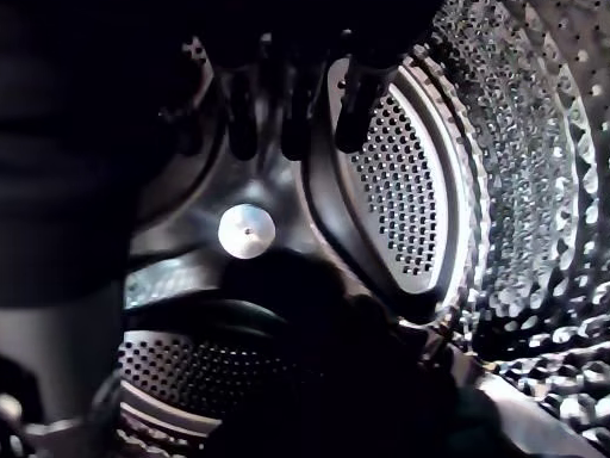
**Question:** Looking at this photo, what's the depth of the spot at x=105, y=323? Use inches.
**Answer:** It's 3.1 inches away.

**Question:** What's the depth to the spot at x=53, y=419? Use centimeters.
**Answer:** I'd say 8.3 centimeters.

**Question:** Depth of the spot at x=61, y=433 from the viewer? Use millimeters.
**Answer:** About 86 millimeters.

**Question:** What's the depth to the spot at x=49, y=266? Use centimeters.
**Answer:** 6.4 centimeters or so.

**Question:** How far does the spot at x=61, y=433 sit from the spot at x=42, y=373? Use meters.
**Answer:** I get 0.021 meters.

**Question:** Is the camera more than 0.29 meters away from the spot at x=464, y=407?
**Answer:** Nope

